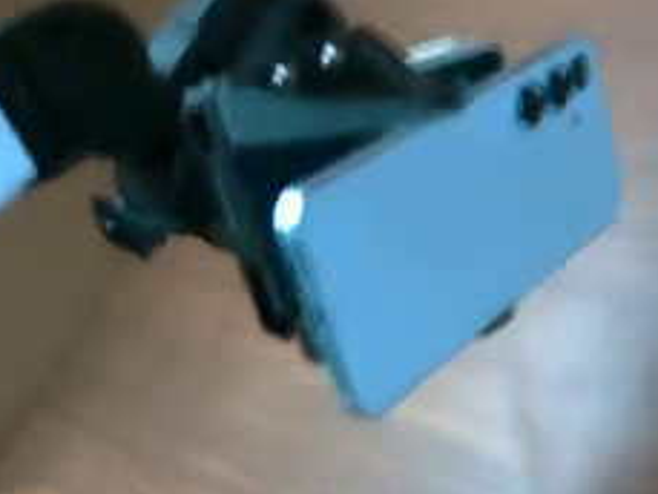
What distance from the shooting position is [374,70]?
0.307 metres

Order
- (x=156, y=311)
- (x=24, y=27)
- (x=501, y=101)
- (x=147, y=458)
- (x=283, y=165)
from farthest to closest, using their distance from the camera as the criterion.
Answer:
(x=156, y=311), (x=147, y=458), (x=24, y=27), (x=283, y=165), (x=501, y=101)

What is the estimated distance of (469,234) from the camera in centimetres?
28.6

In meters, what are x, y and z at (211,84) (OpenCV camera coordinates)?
(-0.038, -0.054, 0.311)

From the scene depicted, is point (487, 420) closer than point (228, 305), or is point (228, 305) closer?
point (487, 420)

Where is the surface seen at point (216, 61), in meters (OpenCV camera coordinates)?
(-0.048, -0.081, 0.410)

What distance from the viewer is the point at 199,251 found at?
2.887 ft

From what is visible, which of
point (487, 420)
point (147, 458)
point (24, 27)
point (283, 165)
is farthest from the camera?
point (147, 458)

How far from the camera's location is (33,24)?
354mm

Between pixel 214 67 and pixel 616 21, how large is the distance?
0.340 meters

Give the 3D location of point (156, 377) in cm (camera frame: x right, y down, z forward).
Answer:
(-14.8, 11.3, 81.5)

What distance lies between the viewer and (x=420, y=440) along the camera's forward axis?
0.556m

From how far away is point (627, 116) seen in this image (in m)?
0.575

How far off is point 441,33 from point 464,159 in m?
0.528

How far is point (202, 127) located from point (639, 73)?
0.362 metres

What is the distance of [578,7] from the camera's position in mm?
670

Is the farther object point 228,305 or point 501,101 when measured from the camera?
point 228,305

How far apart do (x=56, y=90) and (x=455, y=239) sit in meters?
0.172

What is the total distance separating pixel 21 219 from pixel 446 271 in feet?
2.536

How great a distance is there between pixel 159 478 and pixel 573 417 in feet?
1.215

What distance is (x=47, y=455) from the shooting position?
2.899 ft

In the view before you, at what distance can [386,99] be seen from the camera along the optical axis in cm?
28.9
